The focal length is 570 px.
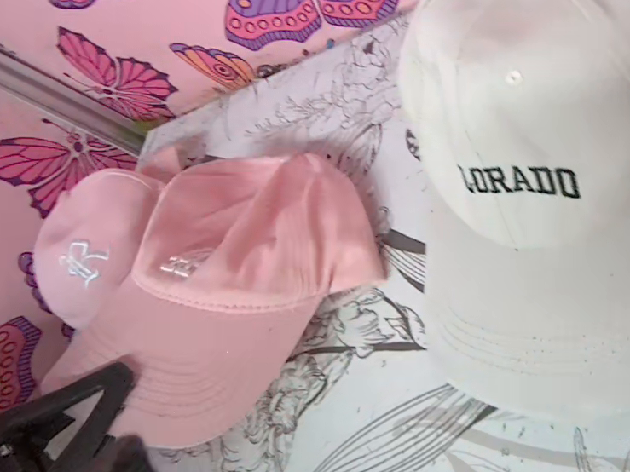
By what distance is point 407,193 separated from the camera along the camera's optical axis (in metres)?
0.413

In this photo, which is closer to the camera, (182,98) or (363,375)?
(363,375)

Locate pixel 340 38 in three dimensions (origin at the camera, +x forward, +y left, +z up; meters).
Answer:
(0.592, -0.028, 0.195)

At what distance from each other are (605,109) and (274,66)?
50.4cm

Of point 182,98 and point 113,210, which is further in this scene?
point 182,98

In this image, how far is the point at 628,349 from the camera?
245 mm

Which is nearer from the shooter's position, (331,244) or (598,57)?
(598,57)

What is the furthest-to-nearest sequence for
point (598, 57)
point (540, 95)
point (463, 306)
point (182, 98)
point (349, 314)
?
point (182, 98), point (349, 314), point (463, 306), point (540, 95), point (598, 57)

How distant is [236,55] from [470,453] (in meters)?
0.491

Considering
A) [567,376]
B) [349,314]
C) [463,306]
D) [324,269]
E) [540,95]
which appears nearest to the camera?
[540,95]

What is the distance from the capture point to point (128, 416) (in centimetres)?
36.3

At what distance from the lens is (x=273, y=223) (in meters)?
0.410

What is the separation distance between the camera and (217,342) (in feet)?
1.244

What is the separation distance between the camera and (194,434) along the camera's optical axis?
14.37 inches

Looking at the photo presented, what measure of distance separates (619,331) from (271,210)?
24.3 centimetres

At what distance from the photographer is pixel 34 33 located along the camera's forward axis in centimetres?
72.5

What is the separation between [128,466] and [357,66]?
0.455 metres

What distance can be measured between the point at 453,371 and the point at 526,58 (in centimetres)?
16.9

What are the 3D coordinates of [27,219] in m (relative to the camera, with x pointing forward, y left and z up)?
(0.814, 0.348, 0.029)

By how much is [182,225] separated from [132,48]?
0.362m

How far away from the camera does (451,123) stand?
0.894 ft

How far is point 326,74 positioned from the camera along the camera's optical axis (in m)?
0.548

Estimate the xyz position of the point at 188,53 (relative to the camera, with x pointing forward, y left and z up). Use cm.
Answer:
(68.9, 14.2, 20.2)
